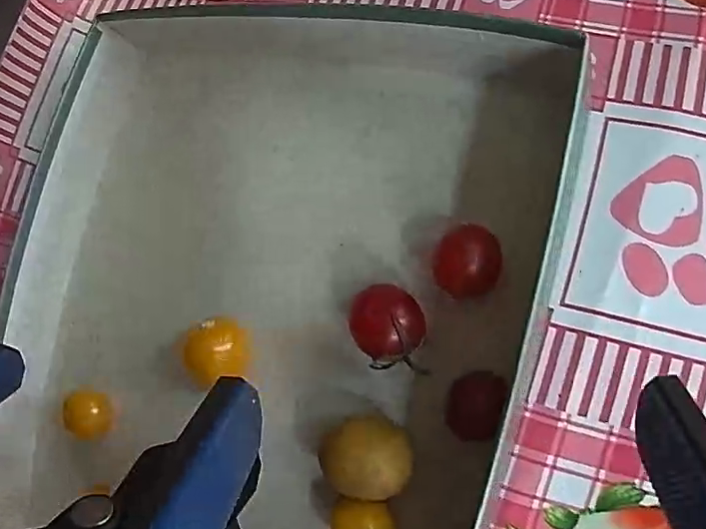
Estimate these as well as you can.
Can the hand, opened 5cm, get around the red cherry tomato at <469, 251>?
Yes
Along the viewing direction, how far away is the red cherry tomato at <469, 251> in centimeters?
18.0cm
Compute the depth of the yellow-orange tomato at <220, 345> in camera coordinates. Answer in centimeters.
19.0cm
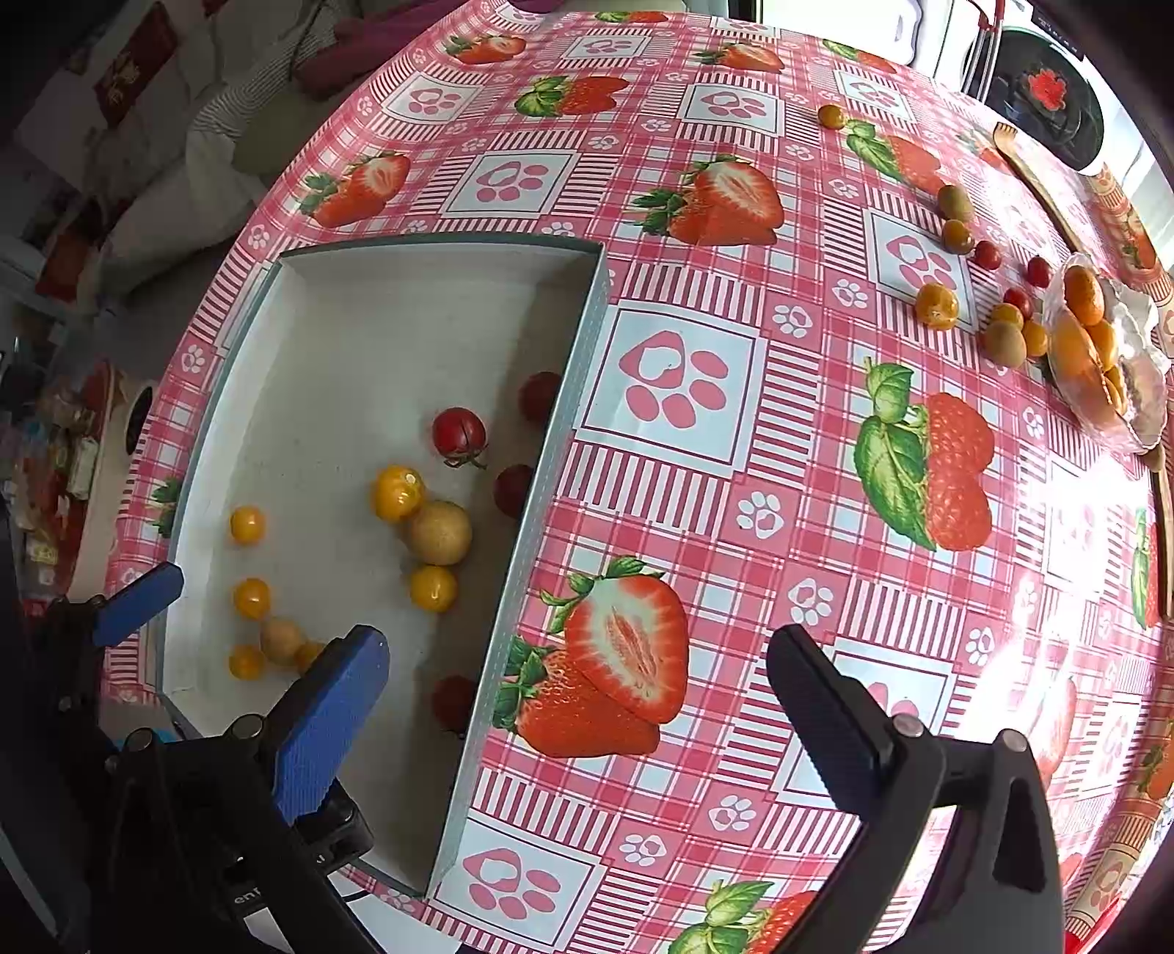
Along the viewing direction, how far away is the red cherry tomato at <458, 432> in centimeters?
17.4cm
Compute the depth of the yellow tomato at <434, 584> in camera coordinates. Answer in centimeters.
16.6cm
